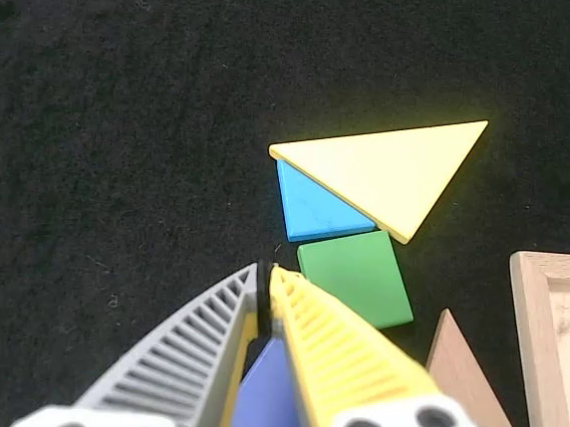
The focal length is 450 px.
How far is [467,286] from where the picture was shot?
0.177 meters

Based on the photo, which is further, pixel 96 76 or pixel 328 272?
pixel 96 76

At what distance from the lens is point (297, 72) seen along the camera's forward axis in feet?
0.702

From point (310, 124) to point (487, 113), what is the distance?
0.082 meters

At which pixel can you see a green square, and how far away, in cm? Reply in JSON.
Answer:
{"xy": [356, 278], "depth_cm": 16.7}

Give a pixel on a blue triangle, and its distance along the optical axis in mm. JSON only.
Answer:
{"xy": [314, 211], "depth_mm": 178}

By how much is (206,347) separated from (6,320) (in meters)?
0.110

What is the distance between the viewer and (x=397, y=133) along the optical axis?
0.193 meters

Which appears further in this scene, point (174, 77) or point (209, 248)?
point (174, 77)

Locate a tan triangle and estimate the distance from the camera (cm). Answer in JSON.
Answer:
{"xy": [467, 374], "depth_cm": 15.7}

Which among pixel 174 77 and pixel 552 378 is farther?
pixel 174 77

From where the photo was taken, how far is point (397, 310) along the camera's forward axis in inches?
6.47

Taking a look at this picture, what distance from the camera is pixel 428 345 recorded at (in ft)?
0.551

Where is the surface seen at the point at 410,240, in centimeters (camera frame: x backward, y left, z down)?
(-18.3, -5.0, 1.1)

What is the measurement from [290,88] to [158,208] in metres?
0.082

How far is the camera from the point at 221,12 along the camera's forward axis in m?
0.227

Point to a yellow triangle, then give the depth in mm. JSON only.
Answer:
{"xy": [383, 170], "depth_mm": 186}

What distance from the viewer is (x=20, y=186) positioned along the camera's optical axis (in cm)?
18.6

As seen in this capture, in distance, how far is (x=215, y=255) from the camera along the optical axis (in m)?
0.178

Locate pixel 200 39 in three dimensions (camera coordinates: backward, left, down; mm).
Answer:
(-219, 41, -85)

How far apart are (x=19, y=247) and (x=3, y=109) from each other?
0.066 metres
